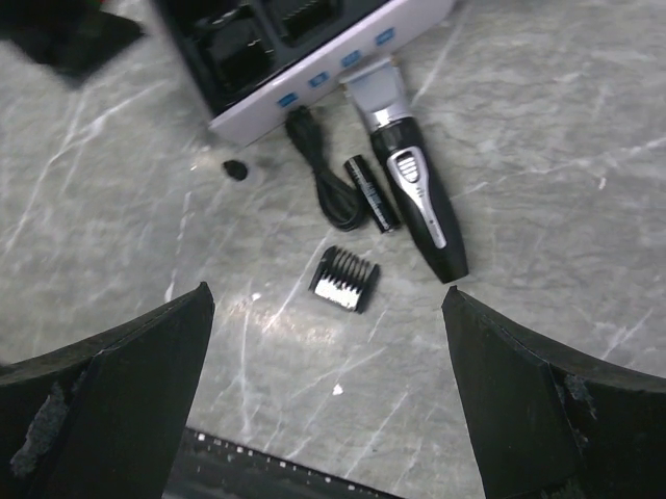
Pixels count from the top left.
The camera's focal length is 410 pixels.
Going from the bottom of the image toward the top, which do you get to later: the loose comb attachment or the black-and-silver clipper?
the black-and-silver clipper

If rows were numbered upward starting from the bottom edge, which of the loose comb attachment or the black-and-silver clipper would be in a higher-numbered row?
the black-and-silver clipper

